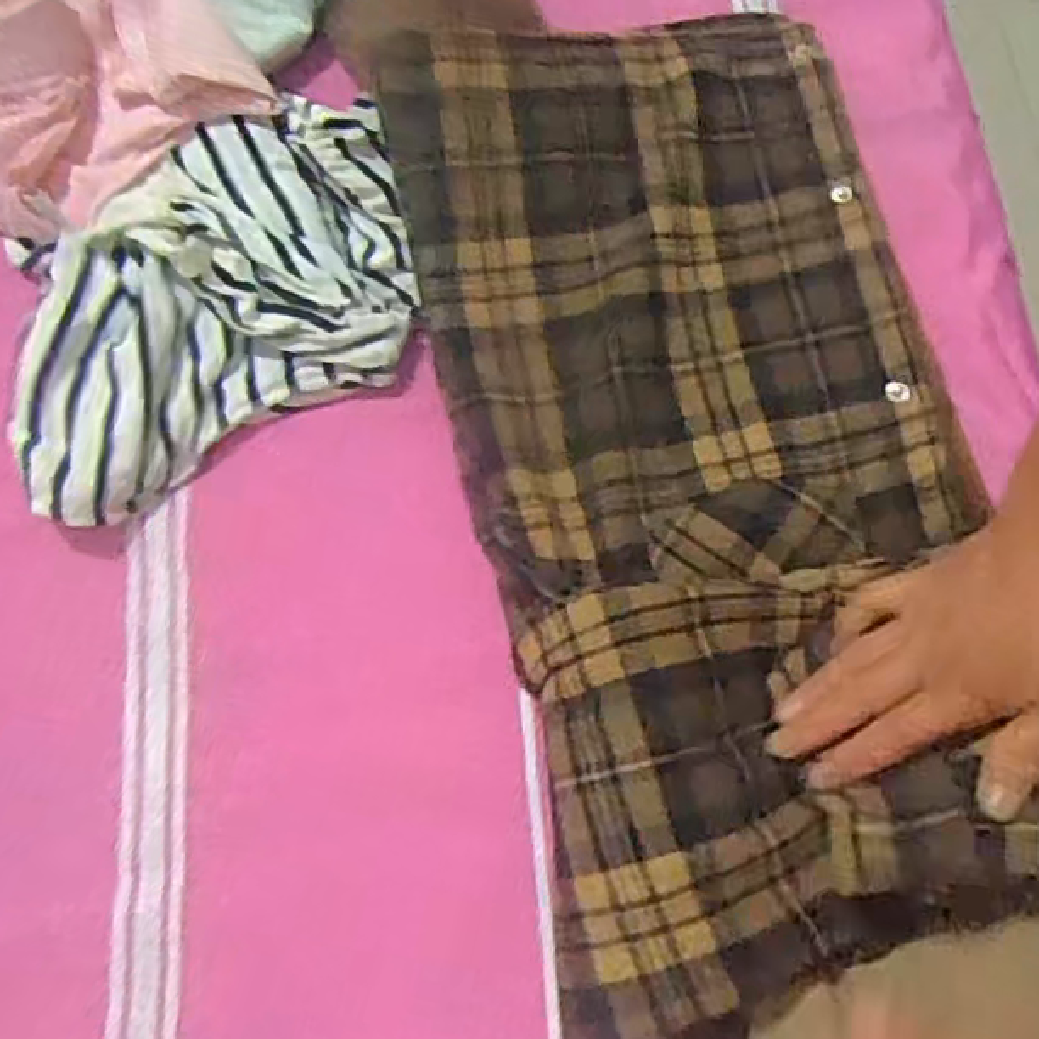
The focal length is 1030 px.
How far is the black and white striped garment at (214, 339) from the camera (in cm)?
53.9
